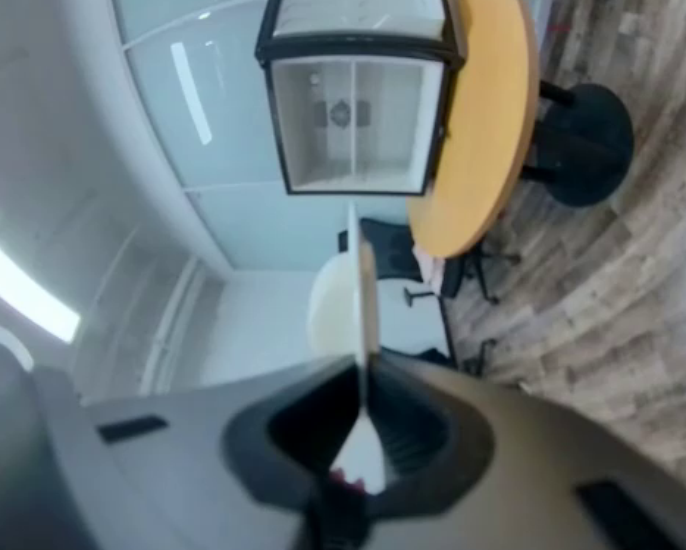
Operator: Which sits further from the lens, pixel (268, 258) or pixel (281, 219)? Tell me briefly.
Robot: Pixel (268, 258) is deeper.
Operator: Which sits further from the lens, pixel (536, 325) or pixel (262, 363)? Tell me briefly.
Robot: Pixel (262, 363) is deeper.
Operator: Which sits further from the lens, pixel (225, 118) or pixel (304, 150)? Tell me briefly.
Robot: Pixel (225, 118) is deeper.
Operator: Camera distance of pixel (234, 350)? Tell me briefly.
Robot: The depth is 2.00 meters.
Operator: Length of the straight line joining pixel (304, 150) and pixel (225, 118)? Tell me briefly.
Robot: Approximately 0.81 meters.
Operator: Find the real distance, not the image one, between pixel (281, 219) and pixel (234, 350). Tell me briefly.
Robot: It comes to 1.32 meters.
